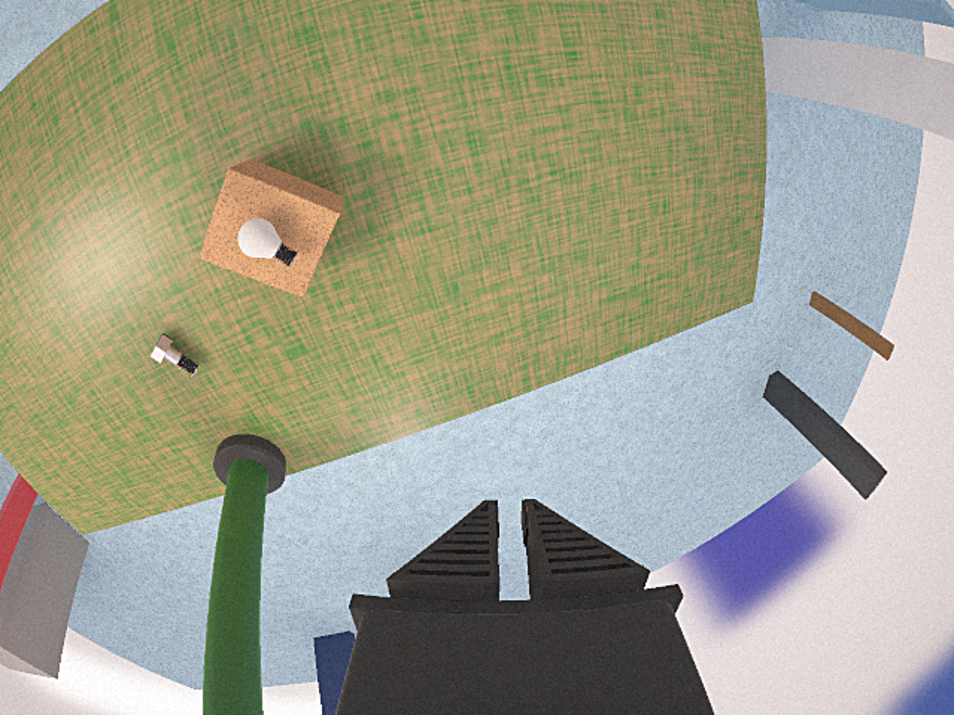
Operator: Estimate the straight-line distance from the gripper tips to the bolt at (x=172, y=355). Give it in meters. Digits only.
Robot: 0.354
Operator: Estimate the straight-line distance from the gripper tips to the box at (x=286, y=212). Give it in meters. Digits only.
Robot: 0.236
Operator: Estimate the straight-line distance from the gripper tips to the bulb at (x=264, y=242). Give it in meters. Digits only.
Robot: 0.217
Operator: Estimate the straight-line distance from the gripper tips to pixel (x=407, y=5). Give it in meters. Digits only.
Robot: 0.356
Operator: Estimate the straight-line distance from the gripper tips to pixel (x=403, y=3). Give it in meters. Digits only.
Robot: 0.357
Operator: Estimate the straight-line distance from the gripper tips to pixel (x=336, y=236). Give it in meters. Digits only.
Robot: 0.280
